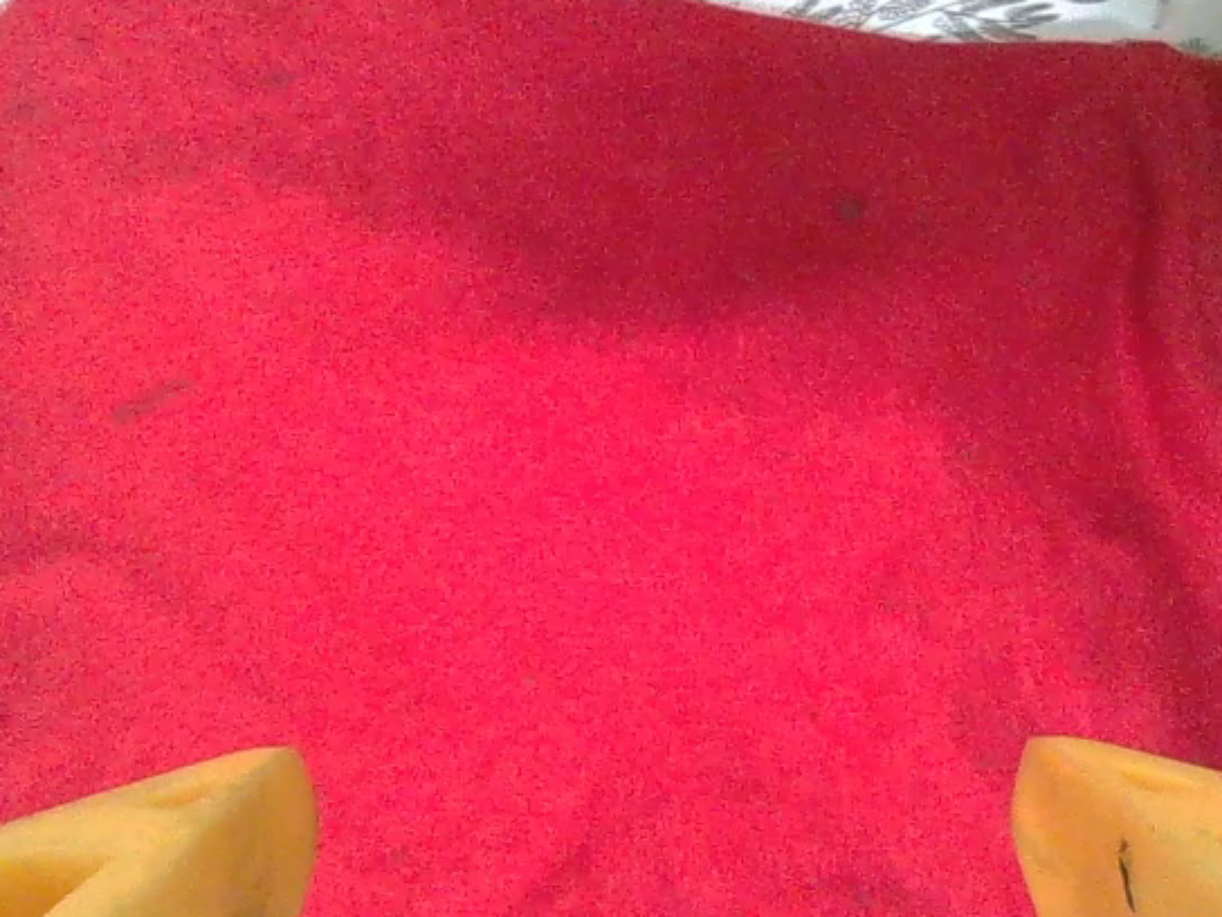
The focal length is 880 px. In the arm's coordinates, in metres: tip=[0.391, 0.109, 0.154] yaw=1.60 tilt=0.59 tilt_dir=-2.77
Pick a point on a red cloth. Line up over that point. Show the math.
Red cloth: pixel (529, 385)
Going straight down, the gripper lands at: (772, 648)
Error right in the image ≈ -0.063 m
Error up in the image ≈ 0.070 m
Image right, in the arm's axes = (cos(yaw), sin(yaw)) = (cos(1.60), sin(1.60)) = (-0.029, 1.000)
Image up, in the arm's axes = (-sin(yaw), cos(yaw)) = (-1.000, -0.029)
Move = error right × image right + error up × image up = -0.063 × (-0.029, 1.000) + 0.070 × (-1.000, -0.029) = (-0.068, -0.065) m
New position = tip + move = (0.391, 0.109) + (-0.068, -0.065) = (0.323, 0.044) m
Distance to move = √((-0.068)² + (-0.065)²) = 0.094 m
Already lined up (within 0.02 m)? 0.094 ≥ 0.02, so no
